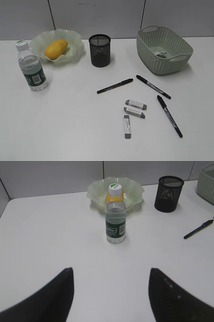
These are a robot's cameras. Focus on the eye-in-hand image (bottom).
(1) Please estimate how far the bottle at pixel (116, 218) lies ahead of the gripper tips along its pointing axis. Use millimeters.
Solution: ~316 mm
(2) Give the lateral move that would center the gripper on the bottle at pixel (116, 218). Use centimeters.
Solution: 2.0 cm to the right
